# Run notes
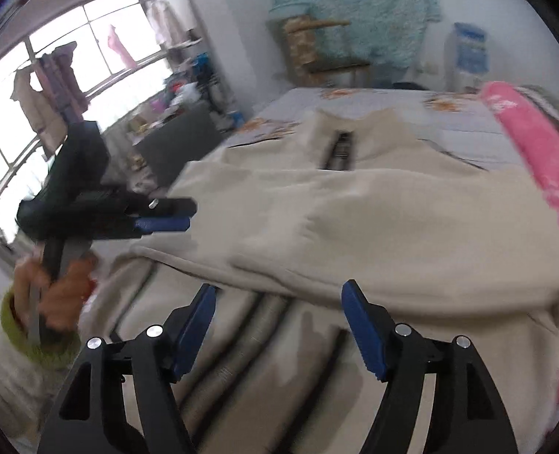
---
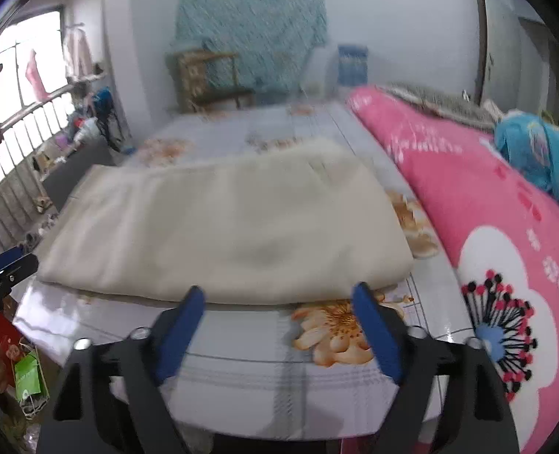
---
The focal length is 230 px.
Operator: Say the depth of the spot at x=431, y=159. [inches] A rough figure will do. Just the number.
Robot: 11
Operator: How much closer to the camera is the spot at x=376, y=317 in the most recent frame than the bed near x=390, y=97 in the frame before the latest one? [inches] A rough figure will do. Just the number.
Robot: 14
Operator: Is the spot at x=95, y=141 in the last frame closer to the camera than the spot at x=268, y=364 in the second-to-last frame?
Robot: no
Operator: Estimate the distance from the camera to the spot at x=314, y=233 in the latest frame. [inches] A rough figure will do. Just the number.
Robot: 8
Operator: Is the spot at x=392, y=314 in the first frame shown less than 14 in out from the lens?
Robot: yes
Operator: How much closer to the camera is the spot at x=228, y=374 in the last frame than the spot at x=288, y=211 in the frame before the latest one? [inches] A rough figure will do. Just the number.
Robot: 4
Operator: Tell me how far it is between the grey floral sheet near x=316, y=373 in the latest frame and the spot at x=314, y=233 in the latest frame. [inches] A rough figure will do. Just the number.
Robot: 4
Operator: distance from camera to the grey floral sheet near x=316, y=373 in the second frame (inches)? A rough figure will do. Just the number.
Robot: 5
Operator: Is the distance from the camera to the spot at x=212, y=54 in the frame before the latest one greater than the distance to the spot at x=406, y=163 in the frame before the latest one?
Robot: yes
